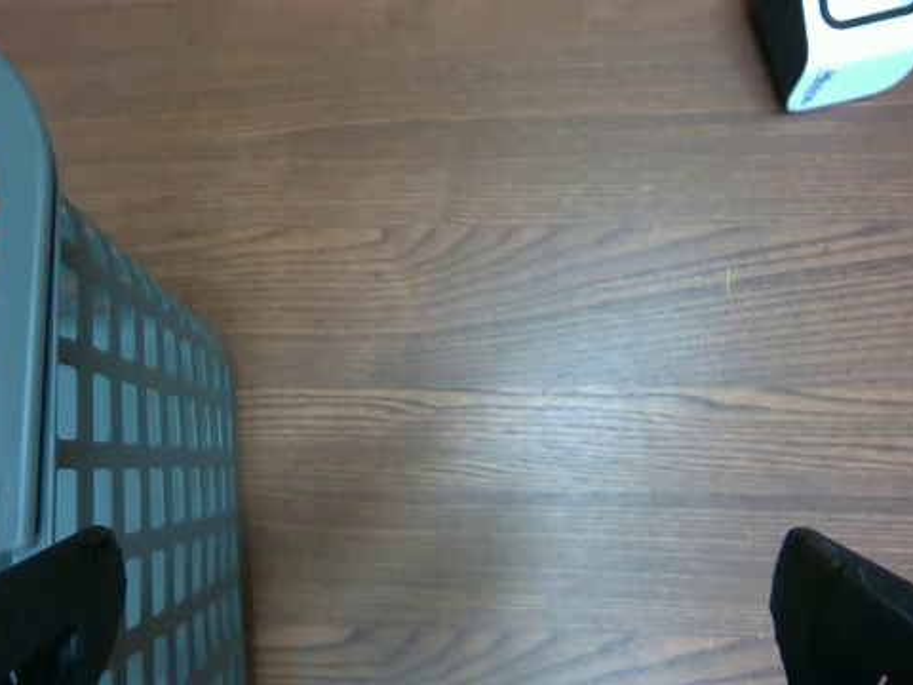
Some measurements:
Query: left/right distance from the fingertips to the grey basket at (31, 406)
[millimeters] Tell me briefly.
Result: Around 109 millimetres left.
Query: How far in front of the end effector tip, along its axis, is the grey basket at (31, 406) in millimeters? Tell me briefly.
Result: Still 70 millimetres.
